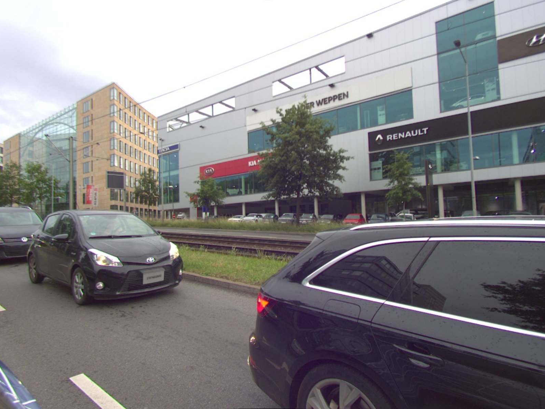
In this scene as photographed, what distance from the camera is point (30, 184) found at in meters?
64.6

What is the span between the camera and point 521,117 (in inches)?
1112

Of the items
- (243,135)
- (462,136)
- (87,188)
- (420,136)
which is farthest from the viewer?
(87,188)

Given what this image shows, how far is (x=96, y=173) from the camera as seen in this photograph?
243 feet

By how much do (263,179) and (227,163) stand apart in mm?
21046

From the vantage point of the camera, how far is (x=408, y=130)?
3390cm

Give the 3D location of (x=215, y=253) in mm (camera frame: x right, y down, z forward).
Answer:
(-1989, 1662, 11892)

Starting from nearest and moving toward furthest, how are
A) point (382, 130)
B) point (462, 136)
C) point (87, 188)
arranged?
point (462, 136), point (382, 130), point (87, 188)

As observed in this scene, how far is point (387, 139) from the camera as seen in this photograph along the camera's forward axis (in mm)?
35022

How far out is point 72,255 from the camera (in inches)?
221

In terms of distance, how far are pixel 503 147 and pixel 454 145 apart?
373 cm

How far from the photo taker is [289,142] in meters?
28.4

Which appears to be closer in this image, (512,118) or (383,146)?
(512,118)

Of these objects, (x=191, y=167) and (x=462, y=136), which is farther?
(x=191, y=167)

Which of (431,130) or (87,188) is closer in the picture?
(431,130)

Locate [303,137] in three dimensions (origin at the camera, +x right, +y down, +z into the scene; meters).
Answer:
(2.83, -6.02, 31.35)

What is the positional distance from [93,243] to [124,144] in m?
77.2

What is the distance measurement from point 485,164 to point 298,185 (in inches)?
645

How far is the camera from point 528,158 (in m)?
28.0

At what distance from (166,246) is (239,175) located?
140 ft

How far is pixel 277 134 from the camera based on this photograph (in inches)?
1185

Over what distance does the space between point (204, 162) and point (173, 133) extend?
9.89 m

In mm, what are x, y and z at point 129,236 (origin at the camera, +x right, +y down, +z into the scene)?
(-2576, 554, 6119)
